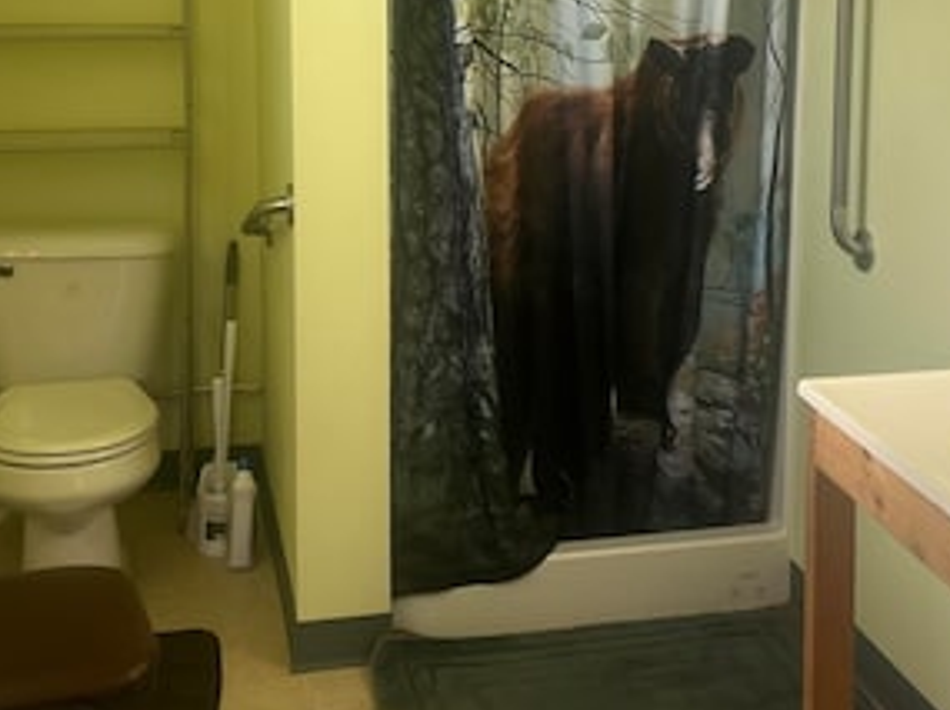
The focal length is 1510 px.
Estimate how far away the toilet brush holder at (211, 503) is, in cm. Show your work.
Edges: (226, 462), (216, 558)
True size ≈ 22.6 cm
Apparent size = √((226 − 216)² + (558 − 462)²) = 97 px
Distance from the camera = focal length × true size / apparent size = 1510 × 22.6 / 97 = 351.8 cm
